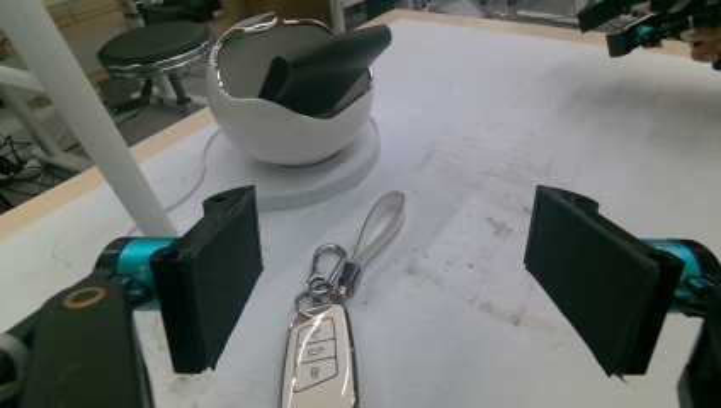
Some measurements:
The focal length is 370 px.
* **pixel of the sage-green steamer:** no sage-green steamer in view
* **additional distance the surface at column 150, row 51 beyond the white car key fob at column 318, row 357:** 80 centimetres
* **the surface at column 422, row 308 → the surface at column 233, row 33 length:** 25 centimetres
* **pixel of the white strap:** column 381, row 228
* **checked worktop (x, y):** not in this picture
